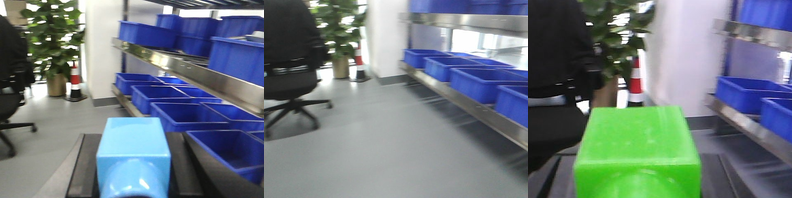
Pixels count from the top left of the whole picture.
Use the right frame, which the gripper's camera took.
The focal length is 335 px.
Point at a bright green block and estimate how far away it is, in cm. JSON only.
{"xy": [635, 137], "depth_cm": 9.1}
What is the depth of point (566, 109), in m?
1.931
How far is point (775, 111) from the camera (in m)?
1.799
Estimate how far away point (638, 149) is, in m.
0.086
